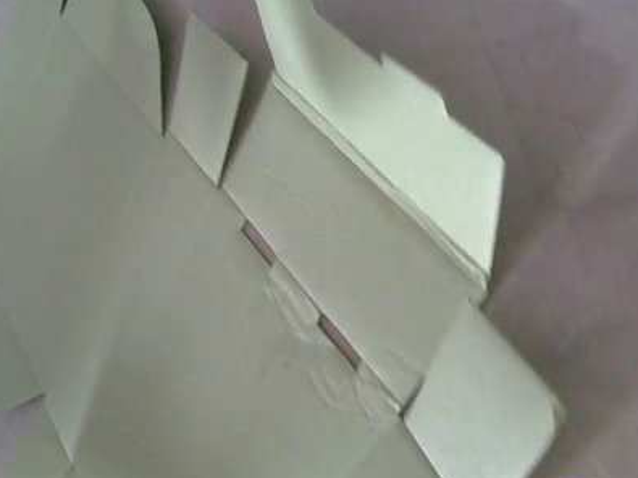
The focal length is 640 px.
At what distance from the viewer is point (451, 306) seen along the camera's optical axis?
158mm

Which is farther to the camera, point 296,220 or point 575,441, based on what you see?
point 296,220

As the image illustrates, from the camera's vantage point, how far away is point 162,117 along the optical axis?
9.78 inches

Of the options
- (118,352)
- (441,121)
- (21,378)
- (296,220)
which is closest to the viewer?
(441,121)

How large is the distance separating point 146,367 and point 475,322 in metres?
0.143

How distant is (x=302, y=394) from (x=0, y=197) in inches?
9.06

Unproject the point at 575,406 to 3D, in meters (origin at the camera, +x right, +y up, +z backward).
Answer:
(0.057, -0.037, -0.135)

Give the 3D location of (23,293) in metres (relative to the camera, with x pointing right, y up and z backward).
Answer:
(-0.143, -0.027, -0.319)

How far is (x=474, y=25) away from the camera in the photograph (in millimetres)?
159

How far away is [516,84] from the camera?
15.1 cm

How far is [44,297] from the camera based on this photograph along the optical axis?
0.305 meters

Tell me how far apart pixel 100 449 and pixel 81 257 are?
0.082 meters

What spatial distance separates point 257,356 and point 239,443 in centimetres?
3.1

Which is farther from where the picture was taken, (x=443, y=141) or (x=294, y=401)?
(x=294, y=401)

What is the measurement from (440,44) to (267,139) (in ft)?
0.218

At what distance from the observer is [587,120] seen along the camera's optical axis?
13.8 centimetres

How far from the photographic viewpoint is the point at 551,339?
0.140 metres

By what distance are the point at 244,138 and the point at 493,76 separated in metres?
0.091

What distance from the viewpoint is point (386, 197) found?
0.175 meters

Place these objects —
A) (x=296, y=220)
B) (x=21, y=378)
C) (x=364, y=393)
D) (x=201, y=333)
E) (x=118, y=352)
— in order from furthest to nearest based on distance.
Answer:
(x=21, y=378) > (x=118, y=352) > (x=201, y=333) > (x=296, y=220) > (x=364, y=393)

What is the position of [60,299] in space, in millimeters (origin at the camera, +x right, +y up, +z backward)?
(-116, -28, -294)

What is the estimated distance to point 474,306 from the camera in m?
0.154

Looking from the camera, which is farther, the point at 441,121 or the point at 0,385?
the point at 0,385
